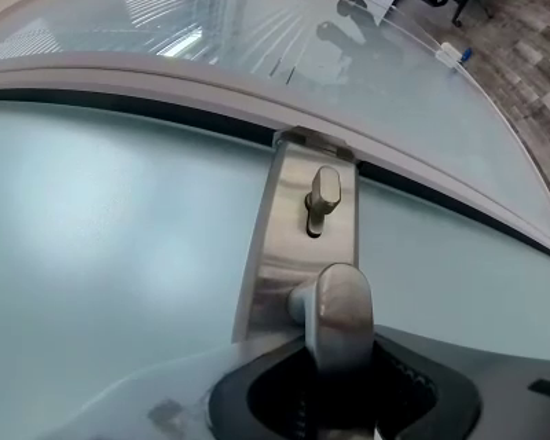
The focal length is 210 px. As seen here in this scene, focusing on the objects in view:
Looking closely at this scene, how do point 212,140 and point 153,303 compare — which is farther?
point 212,140

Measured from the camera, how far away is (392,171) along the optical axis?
19.1 cm

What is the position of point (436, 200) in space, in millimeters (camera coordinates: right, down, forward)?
(197, -26, 205)

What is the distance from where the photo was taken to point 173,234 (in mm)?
143

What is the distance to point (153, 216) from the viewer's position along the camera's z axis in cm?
14.6

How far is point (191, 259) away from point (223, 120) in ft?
0.398

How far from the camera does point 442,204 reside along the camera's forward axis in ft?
0.682

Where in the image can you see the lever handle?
(338,311)

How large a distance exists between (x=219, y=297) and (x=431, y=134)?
37.8 cm

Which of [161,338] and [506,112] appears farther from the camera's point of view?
[506,112]

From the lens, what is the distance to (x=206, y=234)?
0.147 metres

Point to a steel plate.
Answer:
(286, 234)

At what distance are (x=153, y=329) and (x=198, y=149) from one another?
13.8 centimetres

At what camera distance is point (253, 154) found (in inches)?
7.27

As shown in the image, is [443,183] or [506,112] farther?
[506,112]

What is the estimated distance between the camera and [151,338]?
112 millimetres

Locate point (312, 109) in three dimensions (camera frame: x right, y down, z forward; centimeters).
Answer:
(3.4, -11.3, 19.5)

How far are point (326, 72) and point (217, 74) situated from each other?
0.583 feet

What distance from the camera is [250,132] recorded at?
18.6cm
